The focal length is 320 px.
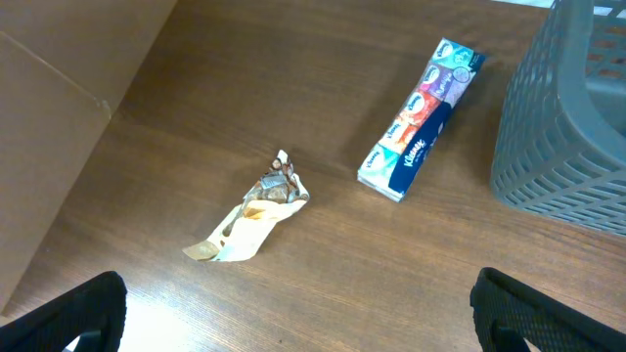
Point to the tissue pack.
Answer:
[421, 117]

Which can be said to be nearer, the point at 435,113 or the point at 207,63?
the point at 435,113

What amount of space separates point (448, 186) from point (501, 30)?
1.033 ft

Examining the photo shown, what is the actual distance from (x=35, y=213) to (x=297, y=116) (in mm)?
472

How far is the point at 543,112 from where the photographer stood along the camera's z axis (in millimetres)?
273

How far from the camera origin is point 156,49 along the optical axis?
0.661 meters

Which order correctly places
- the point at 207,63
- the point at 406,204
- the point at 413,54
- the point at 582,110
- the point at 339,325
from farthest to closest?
the point at 207,63 → the point at 413,54 → the point at 406,204 → the point at 339,325 → the point at 582,110

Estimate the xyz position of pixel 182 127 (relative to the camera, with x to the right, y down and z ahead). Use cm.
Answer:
(-24.5, -9.2, 59.0)

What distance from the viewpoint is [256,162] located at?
54.6 centimetres

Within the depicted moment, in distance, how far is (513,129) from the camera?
0.391m

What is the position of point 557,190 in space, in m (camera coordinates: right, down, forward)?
(0.244, 0.013, 0.315)

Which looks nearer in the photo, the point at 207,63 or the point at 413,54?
the point at 413,54

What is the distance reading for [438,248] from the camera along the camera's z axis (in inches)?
18.26

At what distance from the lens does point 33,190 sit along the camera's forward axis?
0.515 m

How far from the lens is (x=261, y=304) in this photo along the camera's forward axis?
1.549 ft

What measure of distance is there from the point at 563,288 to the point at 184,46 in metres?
0.773

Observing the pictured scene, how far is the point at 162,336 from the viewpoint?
1.560 ft

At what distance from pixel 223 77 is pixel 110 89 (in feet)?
0.708
